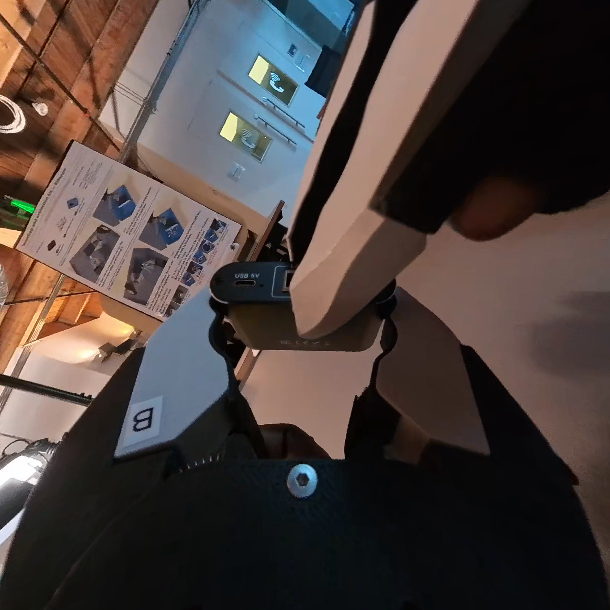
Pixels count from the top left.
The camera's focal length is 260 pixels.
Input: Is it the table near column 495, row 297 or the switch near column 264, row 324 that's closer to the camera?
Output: the switch
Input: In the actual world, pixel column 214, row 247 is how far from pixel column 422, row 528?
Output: 62.3 cm
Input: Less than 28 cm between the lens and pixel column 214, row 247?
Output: nope
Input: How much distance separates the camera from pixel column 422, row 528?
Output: 4.3 cm
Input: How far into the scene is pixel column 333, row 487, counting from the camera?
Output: 4.9 cm
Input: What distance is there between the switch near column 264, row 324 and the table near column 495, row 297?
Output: 14.4 cm
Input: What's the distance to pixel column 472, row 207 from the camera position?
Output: 5.3 cm
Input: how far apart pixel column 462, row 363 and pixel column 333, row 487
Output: 5.6 cm
